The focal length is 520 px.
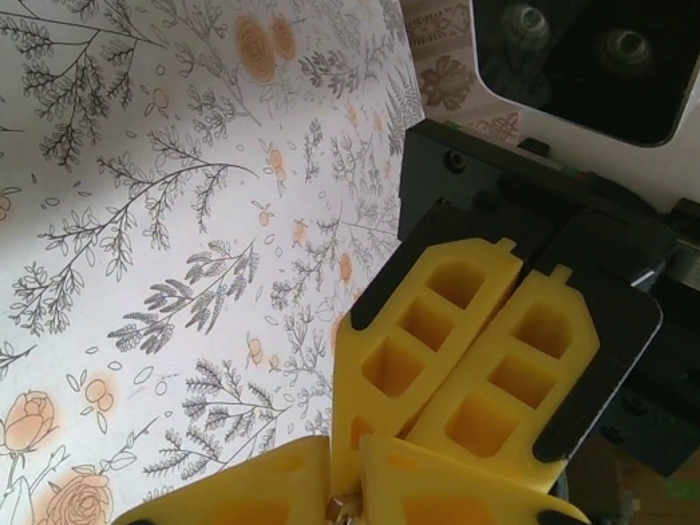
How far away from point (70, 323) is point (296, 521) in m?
0.152

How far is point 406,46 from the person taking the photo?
594mm

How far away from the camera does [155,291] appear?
220 mm

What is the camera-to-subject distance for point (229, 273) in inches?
10.49

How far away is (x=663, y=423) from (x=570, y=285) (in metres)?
0.056

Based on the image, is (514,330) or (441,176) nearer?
(514,330)

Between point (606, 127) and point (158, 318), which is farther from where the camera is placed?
point (158, 318)

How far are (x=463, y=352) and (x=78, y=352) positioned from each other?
0.474ft

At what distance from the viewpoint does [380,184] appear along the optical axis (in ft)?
1.566

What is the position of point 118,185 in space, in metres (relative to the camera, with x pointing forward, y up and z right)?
(0.208, 0.031, -0.094)

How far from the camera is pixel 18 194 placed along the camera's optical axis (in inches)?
6.68

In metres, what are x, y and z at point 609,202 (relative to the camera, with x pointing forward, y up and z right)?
(0.122, 0.014, 0.060)

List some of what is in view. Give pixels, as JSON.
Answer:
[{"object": "thin dark metal key", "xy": [337, 502]}]

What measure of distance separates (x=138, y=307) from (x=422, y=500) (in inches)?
6.75

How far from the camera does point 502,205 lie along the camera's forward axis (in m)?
0.126

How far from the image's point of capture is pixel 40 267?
174mm

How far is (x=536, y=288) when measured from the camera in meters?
0.109

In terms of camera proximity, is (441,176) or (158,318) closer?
(441,176)
